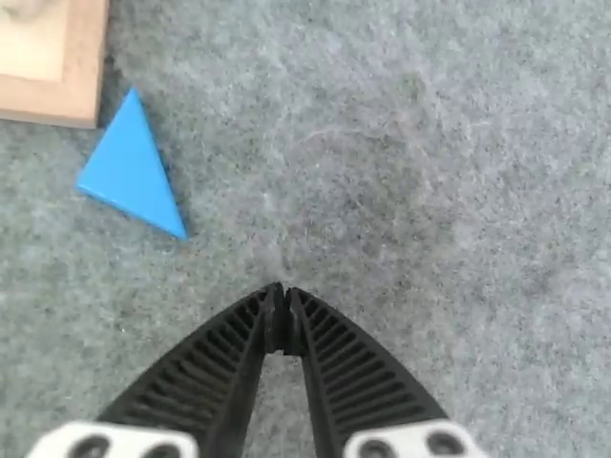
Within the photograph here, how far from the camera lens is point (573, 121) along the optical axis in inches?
8.14

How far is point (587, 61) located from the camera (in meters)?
0.215

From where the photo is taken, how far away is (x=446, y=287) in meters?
0.175

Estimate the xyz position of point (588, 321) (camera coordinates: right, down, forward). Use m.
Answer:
(0.129, 0.043, 0.195)

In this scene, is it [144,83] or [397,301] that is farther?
[397,301]

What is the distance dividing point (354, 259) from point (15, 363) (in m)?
0.111

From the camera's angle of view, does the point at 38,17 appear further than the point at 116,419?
Yes

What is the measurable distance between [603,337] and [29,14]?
255 mm

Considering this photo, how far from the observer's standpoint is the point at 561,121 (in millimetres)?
204

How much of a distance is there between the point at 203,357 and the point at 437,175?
123 mm

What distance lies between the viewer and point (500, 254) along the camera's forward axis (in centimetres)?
18.5

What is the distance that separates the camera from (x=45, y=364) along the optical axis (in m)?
0.125

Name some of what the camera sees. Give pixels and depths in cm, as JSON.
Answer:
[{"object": "blue triangle", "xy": [132, 173], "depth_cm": 13.1}]

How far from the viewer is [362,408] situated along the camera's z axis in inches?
3.33

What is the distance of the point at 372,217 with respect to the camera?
0.547 ft

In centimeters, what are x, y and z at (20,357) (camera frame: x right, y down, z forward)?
(-7.9, 3.8, 12.3)

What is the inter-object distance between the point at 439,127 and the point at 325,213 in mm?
65

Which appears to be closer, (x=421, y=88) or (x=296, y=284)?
(x=296, y=284)
